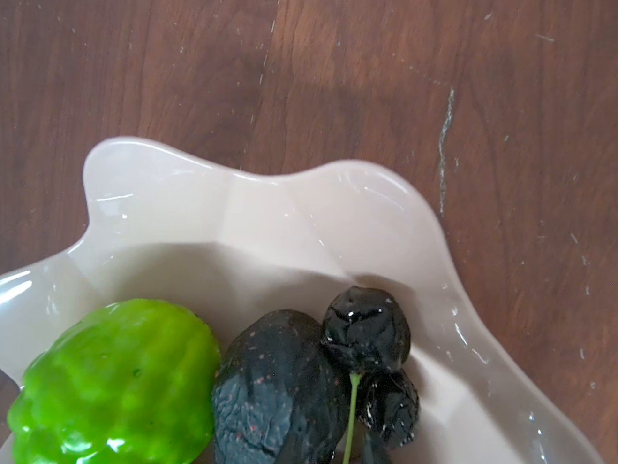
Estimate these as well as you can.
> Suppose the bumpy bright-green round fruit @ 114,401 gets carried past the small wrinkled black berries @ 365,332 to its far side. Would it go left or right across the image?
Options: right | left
right
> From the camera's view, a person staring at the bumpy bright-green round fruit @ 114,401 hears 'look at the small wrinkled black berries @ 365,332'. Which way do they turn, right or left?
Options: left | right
right
